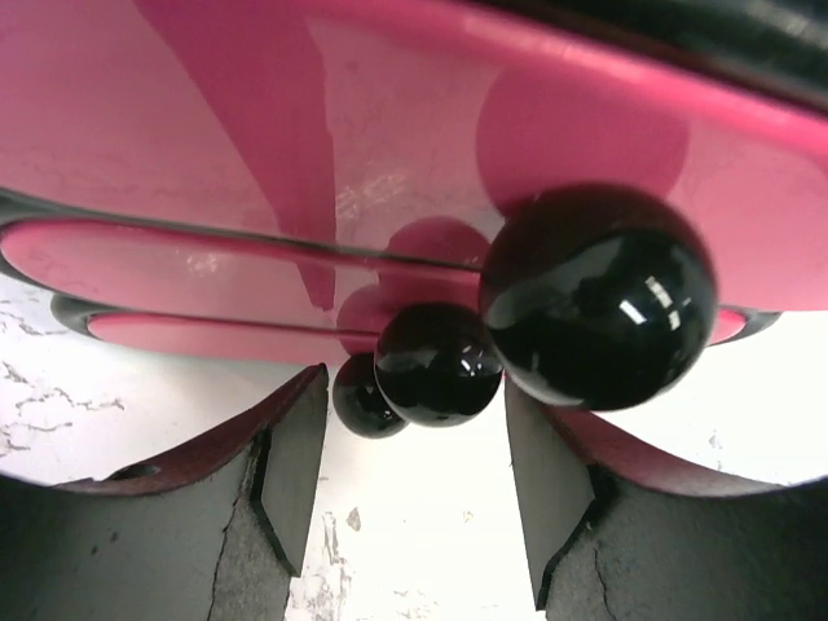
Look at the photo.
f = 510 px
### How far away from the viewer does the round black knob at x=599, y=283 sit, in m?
0.059 m.

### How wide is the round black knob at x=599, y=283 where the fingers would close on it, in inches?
1.2 in.

